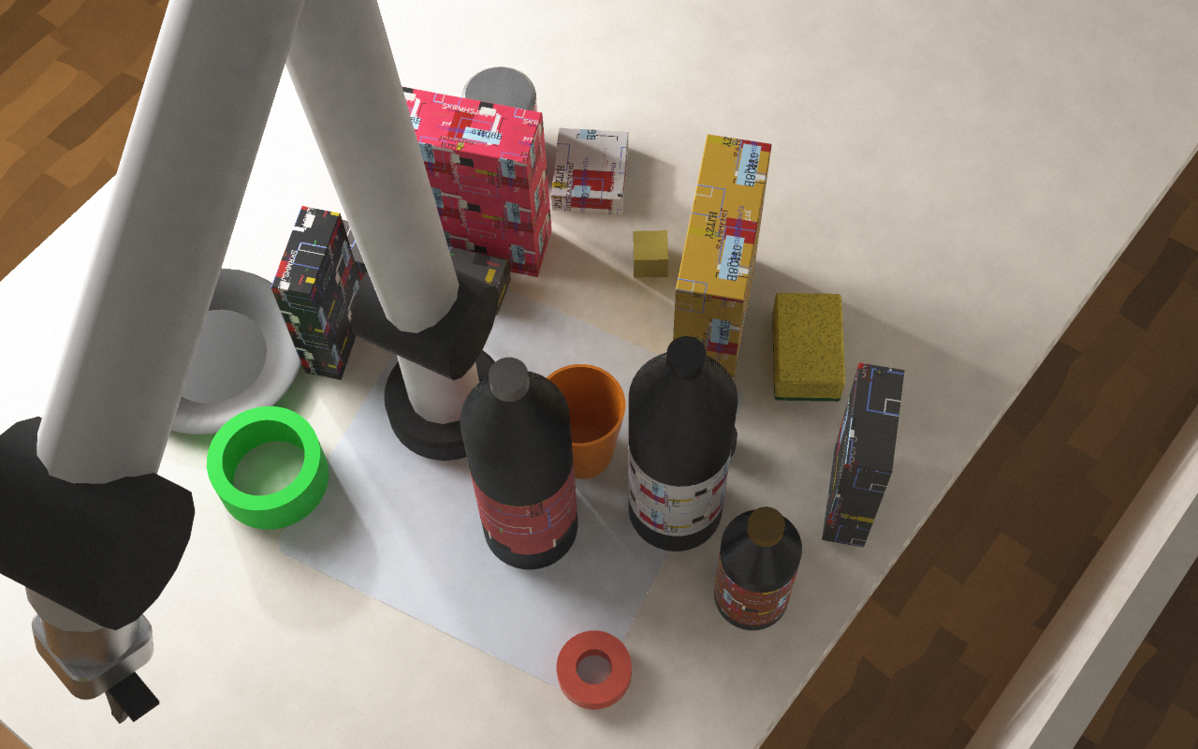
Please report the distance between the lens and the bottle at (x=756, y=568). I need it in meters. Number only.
1.31
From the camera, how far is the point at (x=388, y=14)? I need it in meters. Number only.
1.75
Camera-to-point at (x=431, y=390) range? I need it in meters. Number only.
1.43
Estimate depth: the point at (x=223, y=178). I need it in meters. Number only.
0.85
